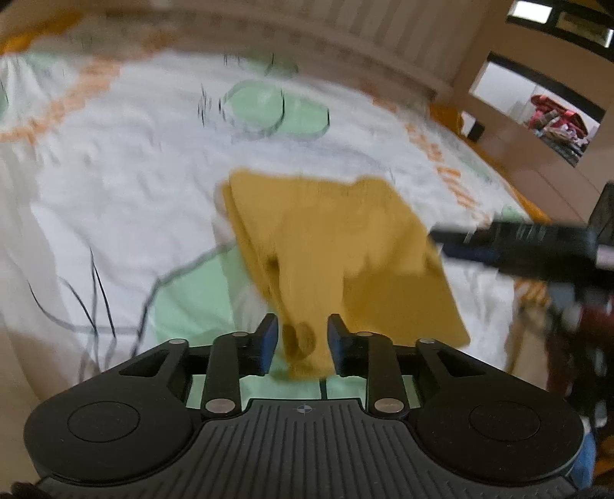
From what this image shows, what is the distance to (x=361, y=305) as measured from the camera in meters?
0.220

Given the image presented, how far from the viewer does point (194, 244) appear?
0.226 metres

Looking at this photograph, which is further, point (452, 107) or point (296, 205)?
point (452, 107)

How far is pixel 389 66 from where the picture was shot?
107.9 cm

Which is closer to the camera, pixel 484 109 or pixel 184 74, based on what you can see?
pixel 184 74

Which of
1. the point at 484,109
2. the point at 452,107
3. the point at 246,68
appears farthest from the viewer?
the point at 452,107

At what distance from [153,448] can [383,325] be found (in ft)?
0.643

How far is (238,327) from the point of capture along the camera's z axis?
188mm

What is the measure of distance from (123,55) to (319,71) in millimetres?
696

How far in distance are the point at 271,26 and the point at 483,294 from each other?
1243 millimetres

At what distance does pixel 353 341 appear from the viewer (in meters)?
0.100

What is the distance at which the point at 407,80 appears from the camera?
44.46 inches

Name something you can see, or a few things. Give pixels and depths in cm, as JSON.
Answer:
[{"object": "small mustard-yellow knit garment", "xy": [338, 245], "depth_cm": 24.1}, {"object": "white printed bedspread", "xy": [114, 184], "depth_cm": 23.9}]

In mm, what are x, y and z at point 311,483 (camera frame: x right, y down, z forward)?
(1, 40, 39)

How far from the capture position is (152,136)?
12.77 inches

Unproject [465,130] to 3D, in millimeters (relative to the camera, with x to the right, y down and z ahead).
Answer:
(757, -588, 1080)

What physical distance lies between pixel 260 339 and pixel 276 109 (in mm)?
534

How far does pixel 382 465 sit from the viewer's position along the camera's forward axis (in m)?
0.042
